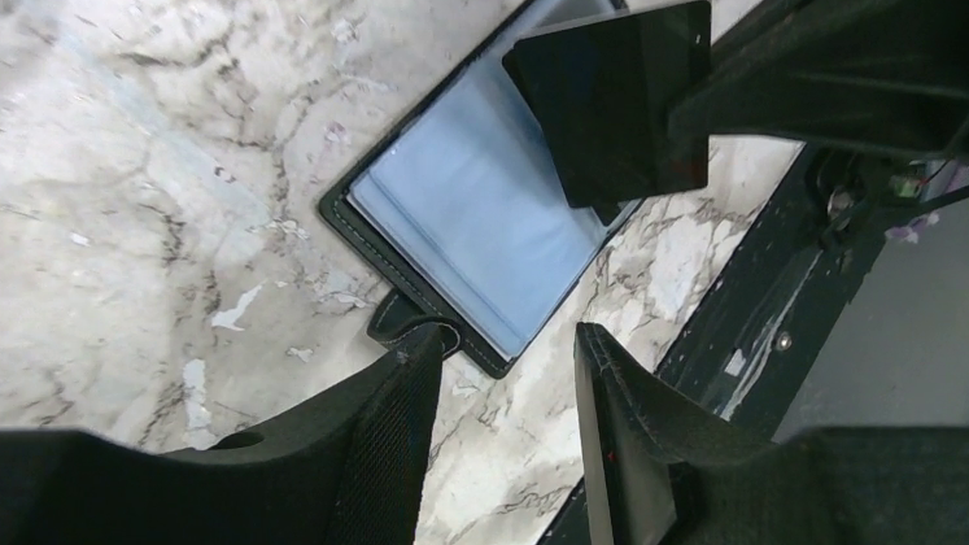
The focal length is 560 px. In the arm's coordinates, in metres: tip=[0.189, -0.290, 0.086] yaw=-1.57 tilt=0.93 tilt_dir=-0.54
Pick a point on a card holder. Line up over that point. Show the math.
Card holder: pixel (426, 297)
Going straight down, the gripper lands at: (408, 298)
Gap right in the picture ≈ 0.007 m
Gap up in the picture ≈ 0.000 m
Picture right, in the arm's axes = (cos(yaw), sin(yaw)) = (cos(-1.57), sin(-1.57)) = (0.001, -1.000)
Picture up, in the arm's axes = (-sin(yaw), cos(yaw)) = (1.000, 0.001)
Move = gap right × picture right + gap up × picture up = 0.007 × (0.001, -1.000) + 0.000 × (1.000, 0.001) = (0.000, -0.007) m
Goal = tip + move = (0.189, -0.290) + (0.000, -0.007) = (0.189, -0.297) m
Length of the move = √(0.000² + (-0.007)²) = 0.007 m
Already lined up (within 0.02 m)? 0.007 < 0.02, so yes
